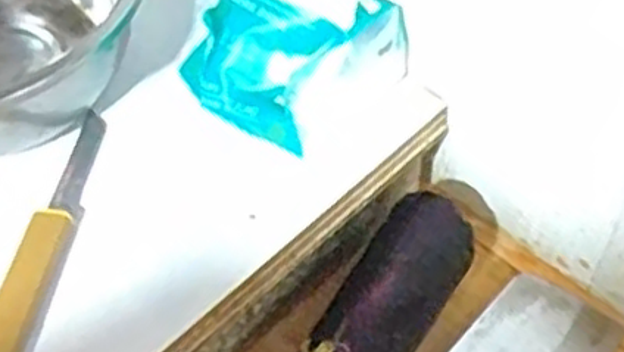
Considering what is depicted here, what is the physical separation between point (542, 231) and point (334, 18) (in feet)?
0.627

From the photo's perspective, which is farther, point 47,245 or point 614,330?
point 614,330

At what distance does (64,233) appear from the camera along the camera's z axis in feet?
1.674

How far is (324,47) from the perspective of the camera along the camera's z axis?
0.522 meters

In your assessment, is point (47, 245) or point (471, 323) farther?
point (471, 323)

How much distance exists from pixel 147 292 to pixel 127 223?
0.048m

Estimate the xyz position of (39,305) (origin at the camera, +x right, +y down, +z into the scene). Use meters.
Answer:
(-0.145, 0.069, 0.481)

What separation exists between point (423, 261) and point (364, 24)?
14.1 cm

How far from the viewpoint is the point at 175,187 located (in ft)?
1.754

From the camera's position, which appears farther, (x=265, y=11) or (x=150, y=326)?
(x=265, y=11)

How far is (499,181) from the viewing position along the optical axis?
0.587m

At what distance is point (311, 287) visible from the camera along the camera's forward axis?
22.58 inches

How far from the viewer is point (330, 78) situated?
0.528m

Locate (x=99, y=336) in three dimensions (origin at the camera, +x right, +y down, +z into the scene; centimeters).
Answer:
(-11.1, 8.4, 47.6)

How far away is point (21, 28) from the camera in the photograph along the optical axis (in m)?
0.628

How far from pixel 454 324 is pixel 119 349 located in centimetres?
20.4

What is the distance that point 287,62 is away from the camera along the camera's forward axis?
0.522m

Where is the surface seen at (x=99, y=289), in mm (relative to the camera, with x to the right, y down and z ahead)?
(-116, 62, 493)

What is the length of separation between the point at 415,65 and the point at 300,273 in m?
0.160

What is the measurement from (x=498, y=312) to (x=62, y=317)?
0.856 ft

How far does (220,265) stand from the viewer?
1.638 ft
